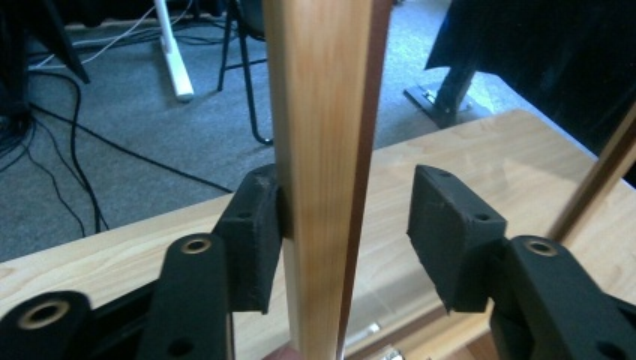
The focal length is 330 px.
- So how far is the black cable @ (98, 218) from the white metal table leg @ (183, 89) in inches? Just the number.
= 24.0
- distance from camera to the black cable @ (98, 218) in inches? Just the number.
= 38.1
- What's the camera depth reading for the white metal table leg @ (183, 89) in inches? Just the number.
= 52.1
